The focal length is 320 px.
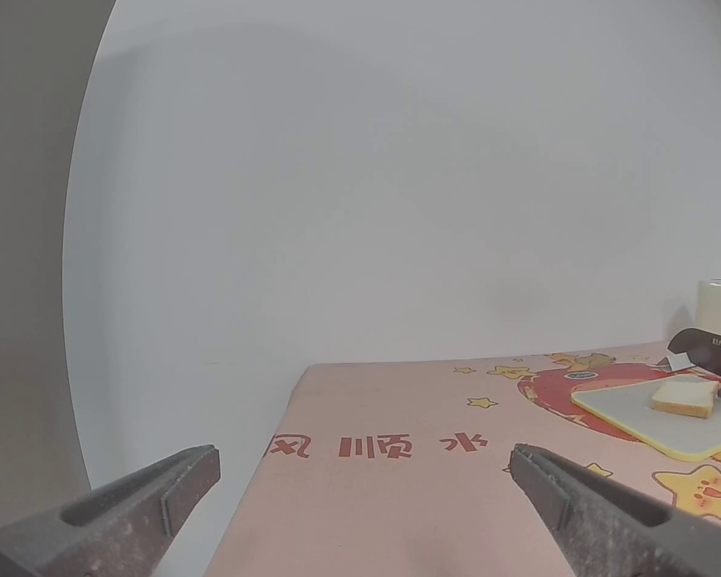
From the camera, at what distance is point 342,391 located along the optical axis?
436 millimetres

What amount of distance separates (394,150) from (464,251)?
247 millimetres

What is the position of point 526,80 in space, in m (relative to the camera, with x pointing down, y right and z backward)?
(-0.497, 0.393, -0.627)

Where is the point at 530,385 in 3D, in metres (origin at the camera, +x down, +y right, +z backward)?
(0.141, 0.249, -0.422)

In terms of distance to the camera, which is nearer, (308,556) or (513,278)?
(308,556)

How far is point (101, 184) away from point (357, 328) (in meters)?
0.653

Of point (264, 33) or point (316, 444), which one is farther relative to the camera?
point (264, 33)

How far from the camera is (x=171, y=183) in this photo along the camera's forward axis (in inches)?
23.17

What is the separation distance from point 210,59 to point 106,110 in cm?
28.0

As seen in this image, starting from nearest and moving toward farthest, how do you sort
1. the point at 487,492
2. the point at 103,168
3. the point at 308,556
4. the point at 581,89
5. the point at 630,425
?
the point at 308,556, the point at 487,492, the point at 630,425, the point at 103,168, the point at 581,89

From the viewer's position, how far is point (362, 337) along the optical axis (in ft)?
1.986

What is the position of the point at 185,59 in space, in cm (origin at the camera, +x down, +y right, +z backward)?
(-53.7, -40.6, -59.2)

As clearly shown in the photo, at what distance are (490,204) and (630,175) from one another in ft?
1.433

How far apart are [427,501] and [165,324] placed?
600 millimetres

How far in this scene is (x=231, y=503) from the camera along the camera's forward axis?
0.578 meters

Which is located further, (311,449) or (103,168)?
(103,168)

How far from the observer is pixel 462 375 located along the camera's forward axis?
0.494 m

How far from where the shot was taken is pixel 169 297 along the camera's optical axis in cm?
58.7

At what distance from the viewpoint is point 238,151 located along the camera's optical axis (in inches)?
23.53

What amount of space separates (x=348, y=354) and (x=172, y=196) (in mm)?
484

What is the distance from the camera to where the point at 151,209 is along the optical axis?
585mm

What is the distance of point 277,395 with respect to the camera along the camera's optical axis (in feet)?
1.948

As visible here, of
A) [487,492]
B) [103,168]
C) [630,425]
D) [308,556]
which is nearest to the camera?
[308,556]
